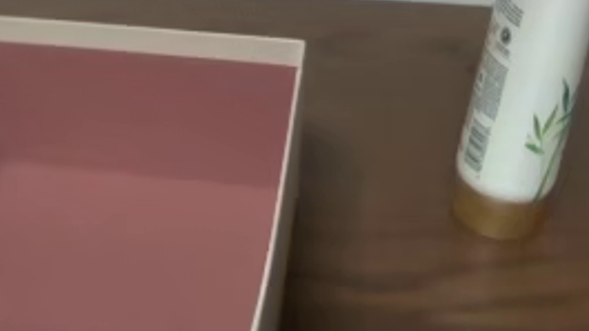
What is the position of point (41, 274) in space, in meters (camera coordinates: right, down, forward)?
(-0.117, 0.050, 0.335)

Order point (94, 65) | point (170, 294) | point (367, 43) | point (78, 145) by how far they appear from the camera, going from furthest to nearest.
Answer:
point (367, 43) → point (78, 145) → point (94, 65) → point (170, 294)

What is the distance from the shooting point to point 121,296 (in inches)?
12.87

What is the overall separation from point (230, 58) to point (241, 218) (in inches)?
3.25

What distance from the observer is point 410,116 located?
1.509 ft

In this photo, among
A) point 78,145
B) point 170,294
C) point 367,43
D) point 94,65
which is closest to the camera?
point 170,294

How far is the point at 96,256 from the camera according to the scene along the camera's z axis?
13.62 inches

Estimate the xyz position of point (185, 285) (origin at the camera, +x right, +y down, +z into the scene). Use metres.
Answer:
(-0.050, 0.054, 0.336)

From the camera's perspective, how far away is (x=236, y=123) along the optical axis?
368 millimetres

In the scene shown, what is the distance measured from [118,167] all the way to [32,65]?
72mm

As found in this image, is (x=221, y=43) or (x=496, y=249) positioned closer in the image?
(x=221, y=43)

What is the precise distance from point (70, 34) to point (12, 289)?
12.3 cm

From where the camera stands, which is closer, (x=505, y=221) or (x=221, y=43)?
(x=221, y=43)

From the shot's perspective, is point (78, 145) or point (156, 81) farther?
point (78, 145)

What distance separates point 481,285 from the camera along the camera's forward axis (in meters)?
0.347

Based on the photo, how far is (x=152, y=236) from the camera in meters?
0.360

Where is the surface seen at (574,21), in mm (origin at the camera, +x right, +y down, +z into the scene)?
(117, -61, 301)

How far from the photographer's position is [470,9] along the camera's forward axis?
59.3cm

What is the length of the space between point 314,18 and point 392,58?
83 millimetres

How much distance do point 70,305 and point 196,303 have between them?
5.5 centimetres

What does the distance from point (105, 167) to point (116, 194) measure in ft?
0.066

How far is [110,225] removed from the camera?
0.364 meters

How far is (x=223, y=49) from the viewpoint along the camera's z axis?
0.345 metres
